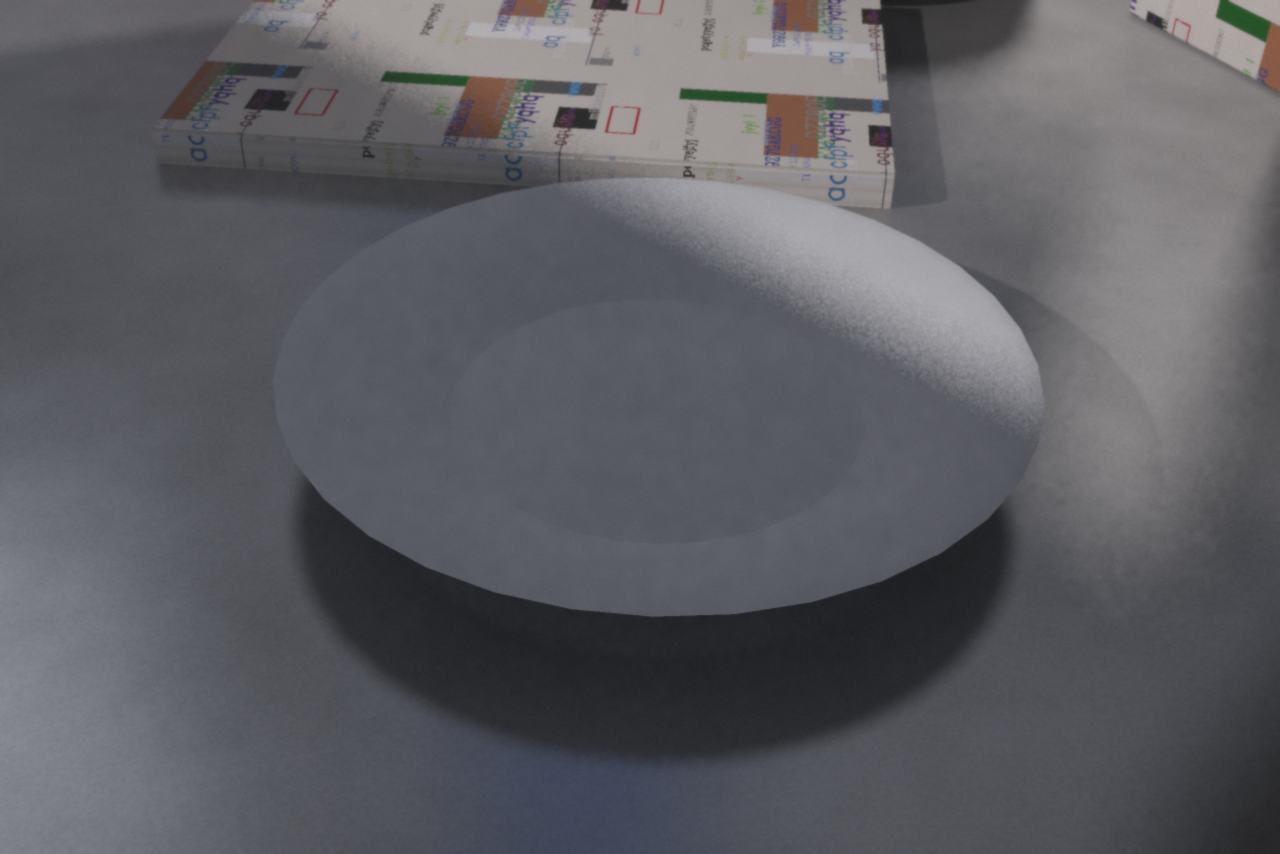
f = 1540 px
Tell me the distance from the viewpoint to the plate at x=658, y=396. approximately 0.310 metres
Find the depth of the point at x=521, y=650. approximately 0.258 metres
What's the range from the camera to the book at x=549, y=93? approximately 0.413 metres
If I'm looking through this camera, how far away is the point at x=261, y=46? approximately 0.434 metres
